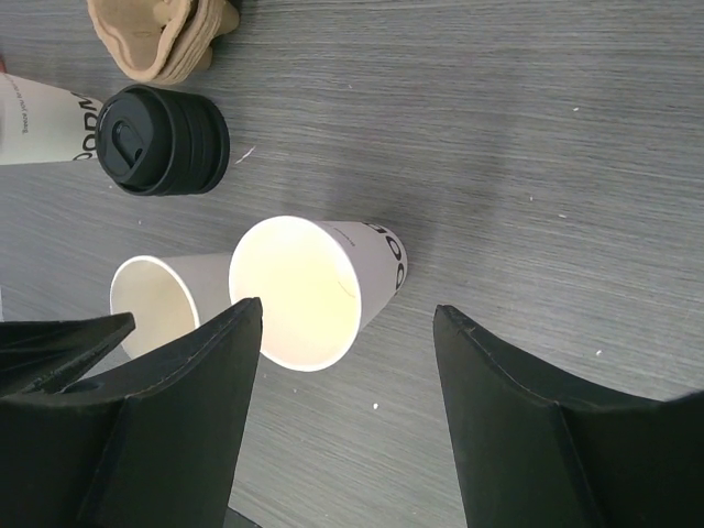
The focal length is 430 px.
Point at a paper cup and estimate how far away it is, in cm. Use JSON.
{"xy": [323, 277], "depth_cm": 27.5}
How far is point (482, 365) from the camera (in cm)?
9.3
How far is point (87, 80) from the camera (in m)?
0.450
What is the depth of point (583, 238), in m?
0.267
